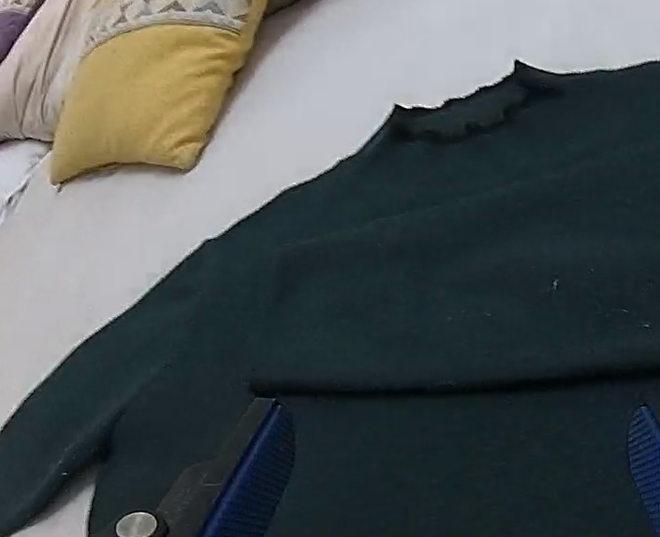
nearer of point (353,147) and point (200,304): point (200,304)
nearer of point (156,220) and point (476,485): point (476,485)
nearer of point (154,400) and point (220,204): point (154,400)
point (239,11) depth estimate: 26.3 inches
est. distance point (156,220) to point (200,304): 9.4 inches
